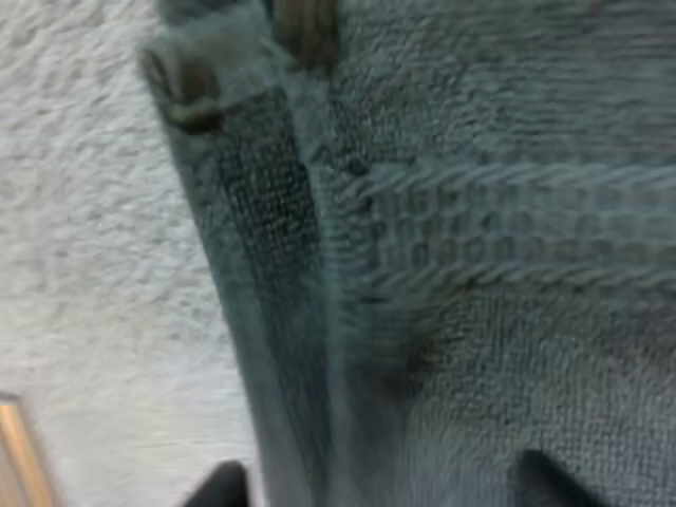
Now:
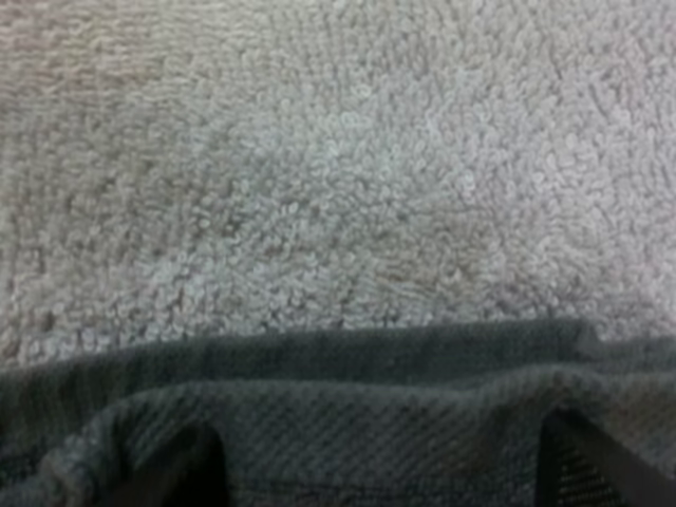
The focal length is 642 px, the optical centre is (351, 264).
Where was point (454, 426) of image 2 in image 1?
out of view
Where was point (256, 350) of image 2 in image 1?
out of view
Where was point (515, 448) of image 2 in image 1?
out of view
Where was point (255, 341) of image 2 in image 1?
out of view
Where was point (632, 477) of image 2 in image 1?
out of view
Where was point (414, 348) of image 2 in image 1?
out of view
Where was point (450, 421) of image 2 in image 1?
out of view
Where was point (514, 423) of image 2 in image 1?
out of view
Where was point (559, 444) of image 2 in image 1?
out of view
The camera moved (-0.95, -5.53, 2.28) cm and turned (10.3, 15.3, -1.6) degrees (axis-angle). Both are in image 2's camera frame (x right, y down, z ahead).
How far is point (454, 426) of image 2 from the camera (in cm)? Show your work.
In image 1: out of view, so can't triangulate
Estimated depth ≈ 10.4 cm
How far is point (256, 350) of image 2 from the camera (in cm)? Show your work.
In image 1: out of view, so can't triangulate
Estimated depth ≈ 11.3 cm
